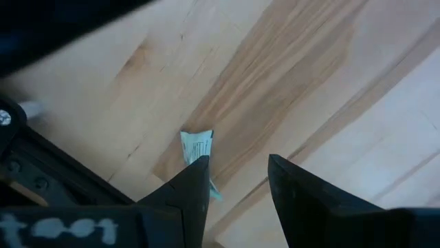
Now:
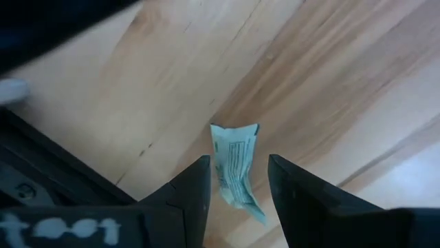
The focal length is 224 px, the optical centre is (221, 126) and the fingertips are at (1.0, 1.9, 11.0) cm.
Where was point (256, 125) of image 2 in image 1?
[211, 130]
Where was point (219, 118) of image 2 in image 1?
[186, 127]
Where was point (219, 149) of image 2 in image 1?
[186, 148]
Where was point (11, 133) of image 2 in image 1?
[29, 141]
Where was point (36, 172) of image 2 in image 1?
[49, 169]
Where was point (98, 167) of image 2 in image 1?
[94, 168]
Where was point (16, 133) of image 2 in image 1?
[33, 141]
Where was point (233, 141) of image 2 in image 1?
[195, 142]
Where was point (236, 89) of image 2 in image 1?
[197, 106]
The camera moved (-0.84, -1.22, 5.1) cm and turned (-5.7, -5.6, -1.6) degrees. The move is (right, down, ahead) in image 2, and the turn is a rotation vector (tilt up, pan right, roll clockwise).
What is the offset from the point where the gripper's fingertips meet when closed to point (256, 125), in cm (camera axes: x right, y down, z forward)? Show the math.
Match in image 1: (211, 130)
Lens distortion: small
With the camera's turn undone = (211, 130) rotated by (5.7, 5.6, 1.6) degrees = (233, 108)
Shift in x = 233 - 256 = -23 px
Pixels from centre = 233 - 221 = 12 px
Depth = (focal length * move right - pixels from centre * move ahead) / shift = (224 * (-0.84) - 12 * 5.1) / (-23) = (-188.16 - 61.2) / (-23) = -249.36 / (-23) = 10.8 cm
Right of the camera = (x - centre x) * depth / focal length = (256 - 221) * 10.8 / 224 = 1.7 cm
Down from the camera = (y - centre y) * depth / focal length = (125 - 126) * 10.8 / 224 = 0.0 cm
Offset = (right, down, depth) - fingertips = (1.7, 0.0, 10.8) - (1.0, 1.9, 11.0) = (0.7, -1.9, -0.2) cm
Would the fingertips close on that exact spot? no
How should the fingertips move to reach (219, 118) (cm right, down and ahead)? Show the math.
Match in image 1: (186, 127)
Lens distortion: small
With the camera's turn undone = (186, 127) rotated by (5.7, 5.6, 1.6) degrees = (208, 104)
Shift in y = 104 - 118 = -14 px
Pixels from centre = 104 - 126 = -22 px
Depth = (focal length * move down - pixels from centre * move ahead) / shift = (224 * (-1.22) - (-22) * 5.1) / (-14) = (-273.28 - (-112.2)) / (-14) = -161.08 / (-14) = 11.5 cm
Right of the camera = (x - centre x) * depth / focal length = (219 - 221) * 11.5 / 224 = -0.1 cm
Down from the camera = (y - centre y) * depth / focal length = (118 - 126) * 11.5 / 224 = -0.4 cm
Offset = (right, down, depth) - fingertips = (-0.1, -0.4, 11.5) - (1.0, 1.9, 11.0) = (-1.1, -2.3, 0.5) cm
Would the fingertips close on that exact spot? no
